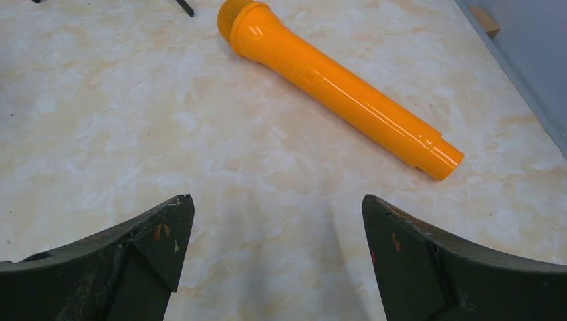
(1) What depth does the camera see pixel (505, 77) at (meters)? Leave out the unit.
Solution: 0.269
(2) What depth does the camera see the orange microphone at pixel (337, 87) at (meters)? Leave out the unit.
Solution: 0.223
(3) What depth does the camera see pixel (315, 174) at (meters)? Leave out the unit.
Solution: 0.221
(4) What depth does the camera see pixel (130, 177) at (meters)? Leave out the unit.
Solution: 0.221
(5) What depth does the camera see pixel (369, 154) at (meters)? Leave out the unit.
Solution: 0.229
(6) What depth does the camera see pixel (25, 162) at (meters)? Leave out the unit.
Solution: 0.228
